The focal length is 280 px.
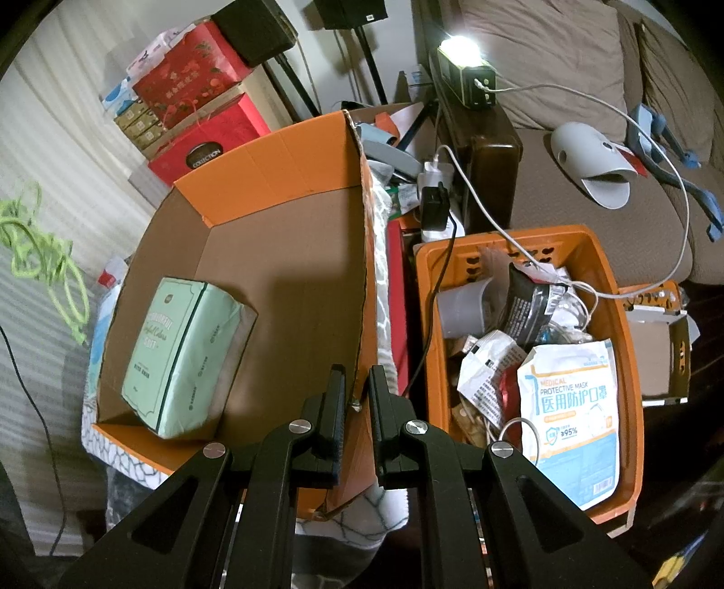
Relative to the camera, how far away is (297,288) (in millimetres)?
261

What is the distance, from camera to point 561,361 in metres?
0.20

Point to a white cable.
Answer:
(567, 88)

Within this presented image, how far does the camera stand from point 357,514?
18.9 cm

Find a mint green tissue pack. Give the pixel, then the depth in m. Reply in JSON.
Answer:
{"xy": [180, 354], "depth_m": 0.194}

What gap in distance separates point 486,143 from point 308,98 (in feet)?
2.09

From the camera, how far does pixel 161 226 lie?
27.6 cm

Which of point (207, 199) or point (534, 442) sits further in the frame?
point (207, 199)

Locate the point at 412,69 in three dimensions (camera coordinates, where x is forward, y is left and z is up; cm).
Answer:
(64.5, -18.3, 72.7)

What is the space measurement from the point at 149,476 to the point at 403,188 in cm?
59.7

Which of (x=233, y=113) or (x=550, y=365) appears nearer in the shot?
(x=550, y=365)

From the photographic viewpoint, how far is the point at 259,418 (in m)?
0.22

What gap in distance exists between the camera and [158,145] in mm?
554

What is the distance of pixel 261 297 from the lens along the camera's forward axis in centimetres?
27.1

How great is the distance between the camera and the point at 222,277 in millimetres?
298

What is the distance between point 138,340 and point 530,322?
1.211 ft

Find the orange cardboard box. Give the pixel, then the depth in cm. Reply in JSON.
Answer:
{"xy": [289, 150], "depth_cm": 25.9}

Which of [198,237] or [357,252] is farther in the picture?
[198,237]

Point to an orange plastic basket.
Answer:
(626, 362)

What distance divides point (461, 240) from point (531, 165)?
13.69 inches

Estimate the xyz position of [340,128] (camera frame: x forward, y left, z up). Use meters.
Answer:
(0.238, 0.013, 0.168)
